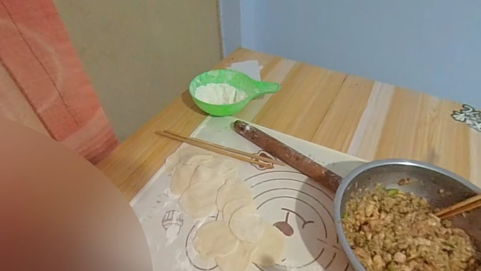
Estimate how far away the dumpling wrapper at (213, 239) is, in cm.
44.1
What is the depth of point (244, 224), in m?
0.451
